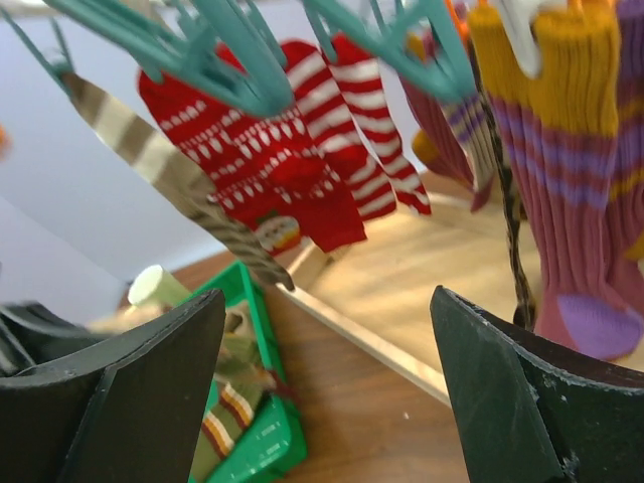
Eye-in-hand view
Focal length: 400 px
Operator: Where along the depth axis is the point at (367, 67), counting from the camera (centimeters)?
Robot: The range from the camera to the point at (367, 67) is 38.3 cm.
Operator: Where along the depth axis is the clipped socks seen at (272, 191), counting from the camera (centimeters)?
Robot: The range from the camera to the clipped socks seen at (272, 191) is 44.2 cm.
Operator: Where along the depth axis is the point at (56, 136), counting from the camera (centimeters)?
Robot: The range from the camera to the point at (56, 136) is 73.9 cm.
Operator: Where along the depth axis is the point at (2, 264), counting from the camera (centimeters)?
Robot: The range from the camera to the point at (2, 264) is 81.5 cm.
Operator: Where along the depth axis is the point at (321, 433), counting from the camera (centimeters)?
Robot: The range from the camera to the point at (321, 433) is 48.7 cm.
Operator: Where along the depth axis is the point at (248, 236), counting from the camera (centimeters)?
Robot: The range from the camera to the point at (248, 236) is 43.3 cm.
